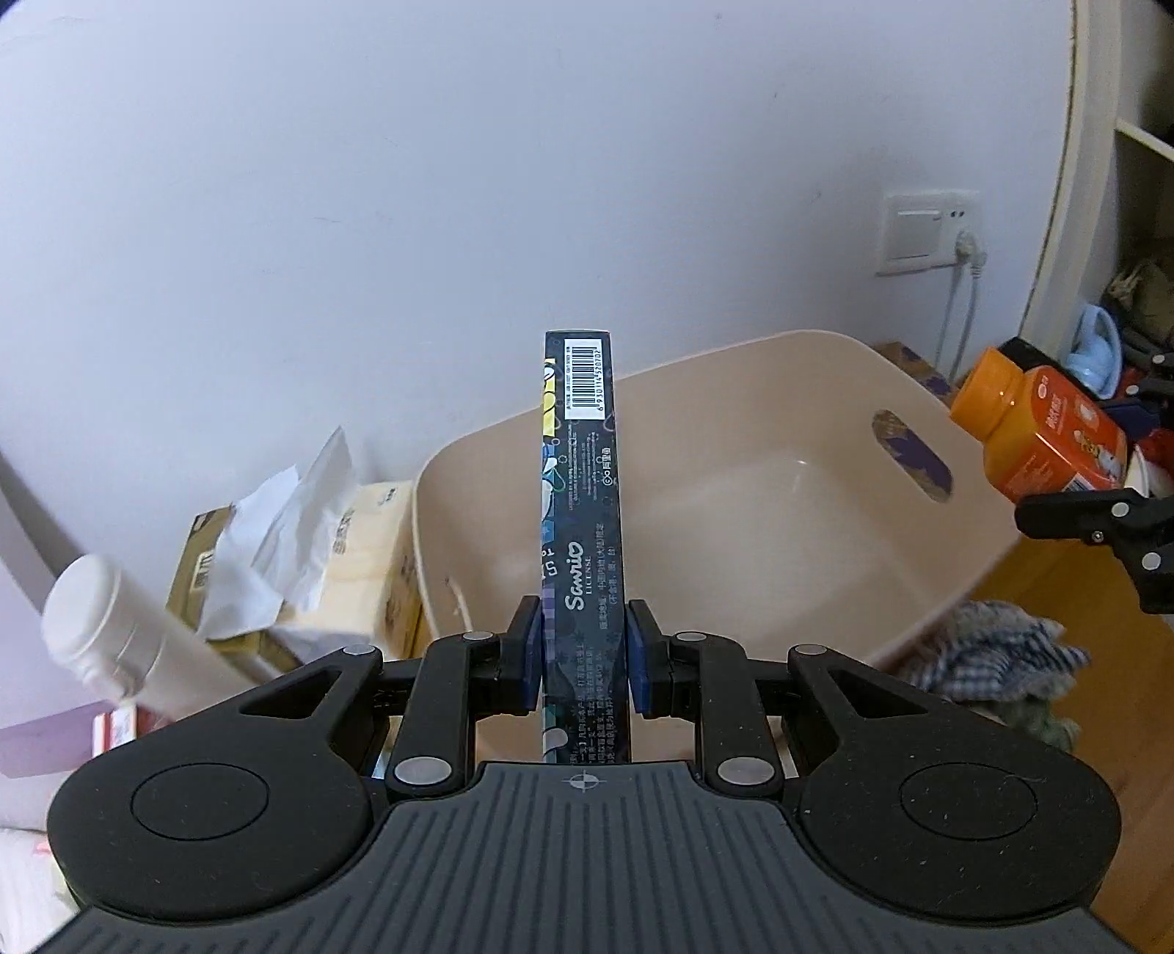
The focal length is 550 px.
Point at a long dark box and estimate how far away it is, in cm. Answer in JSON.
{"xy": [584, 514], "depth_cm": 14.0}
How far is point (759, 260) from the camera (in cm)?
38.0
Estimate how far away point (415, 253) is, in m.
0.307
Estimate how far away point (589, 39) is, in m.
0.241
